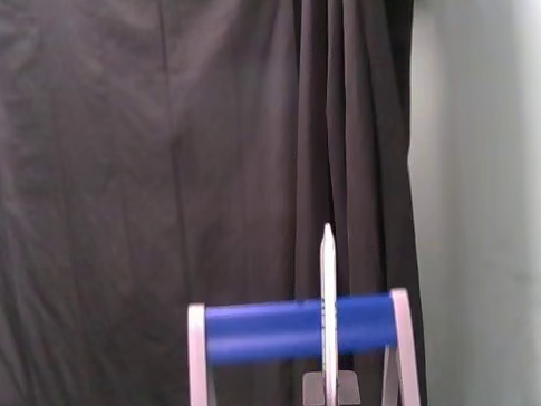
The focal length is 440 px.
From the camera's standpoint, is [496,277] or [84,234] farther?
[84,234]

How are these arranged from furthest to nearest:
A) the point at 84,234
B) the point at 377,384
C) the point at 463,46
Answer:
the point at 84,234 > the point at 463,46 > the point at 377,384

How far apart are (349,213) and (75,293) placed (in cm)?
93.5

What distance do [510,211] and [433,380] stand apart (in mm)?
689

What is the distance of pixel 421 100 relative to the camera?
133.9 centimetres

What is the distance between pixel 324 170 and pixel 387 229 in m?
0.253

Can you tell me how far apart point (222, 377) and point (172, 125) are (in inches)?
29.22

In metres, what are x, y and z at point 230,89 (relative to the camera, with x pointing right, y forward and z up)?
(-0.112, 1.280, 0.321)

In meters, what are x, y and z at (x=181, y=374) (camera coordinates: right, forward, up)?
(-0.271, 1.332, -0.523)

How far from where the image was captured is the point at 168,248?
4.376 feet

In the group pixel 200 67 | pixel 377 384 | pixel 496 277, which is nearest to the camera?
pixel 377 384

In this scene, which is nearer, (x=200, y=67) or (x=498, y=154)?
(x=498, y=154)

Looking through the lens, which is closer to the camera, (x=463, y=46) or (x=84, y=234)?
(x=463, y=46)

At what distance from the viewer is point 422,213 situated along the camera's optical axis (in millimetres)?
1366

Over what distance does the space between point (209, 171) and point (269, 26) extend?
0.443 m

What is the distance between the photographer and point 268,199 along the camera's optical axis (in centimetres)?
122.4

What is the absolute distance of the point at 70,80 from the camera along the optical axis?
136.7cm

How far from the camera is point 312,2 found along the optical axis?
1.122 m

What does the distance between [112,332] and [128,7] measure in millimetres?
971

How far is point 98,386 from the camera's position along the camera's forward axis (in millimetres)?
1394

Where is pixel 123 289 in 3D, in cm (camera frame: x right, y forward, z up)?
(-45.0, 136.9, -26.7)

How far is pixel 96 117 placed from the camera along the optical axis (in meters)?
1.356

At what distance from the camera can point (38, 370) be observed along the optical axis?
143.8 centimetres
